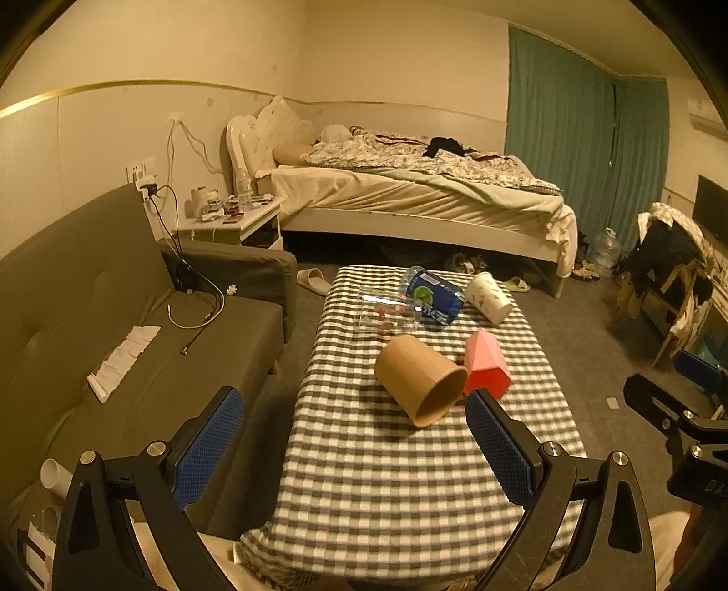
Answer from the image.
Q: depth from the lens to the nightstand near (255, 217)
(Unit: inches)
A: approx. 44.2 in
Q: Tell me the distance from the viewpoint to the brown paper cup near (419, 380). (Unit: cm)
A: approx. 28.4 cm
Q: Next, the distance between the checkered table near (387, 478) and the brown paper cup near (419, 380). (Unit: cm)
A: approx. 11.4 cm
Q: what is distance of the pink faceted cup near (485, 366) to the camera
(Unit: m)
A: approx. 0.315 m
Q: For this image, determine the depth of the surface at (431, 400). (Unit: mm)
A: approx. 340 mm
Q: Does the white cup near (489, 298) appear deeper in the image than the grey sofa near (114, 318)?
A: nope
